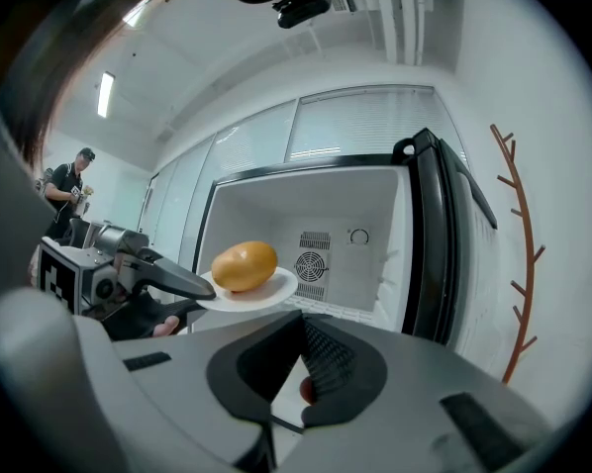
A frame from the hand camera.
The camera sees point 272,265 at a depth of 0.180 m.
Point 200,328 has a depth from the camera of 0.272 m.
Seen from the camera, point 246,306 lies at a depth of 0.143 m.
